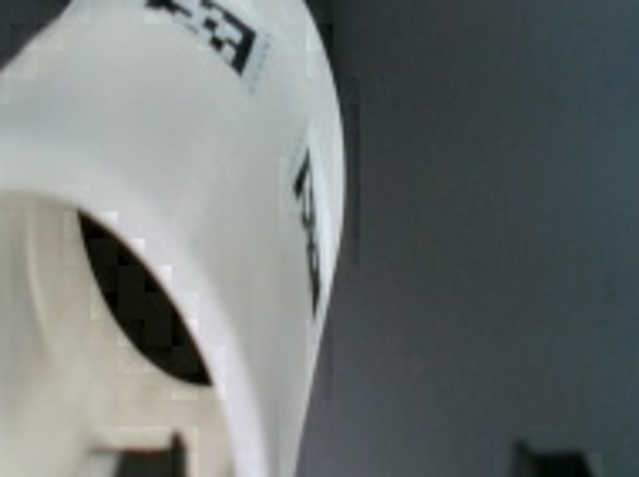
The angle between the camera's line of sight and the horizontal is 71 deg.
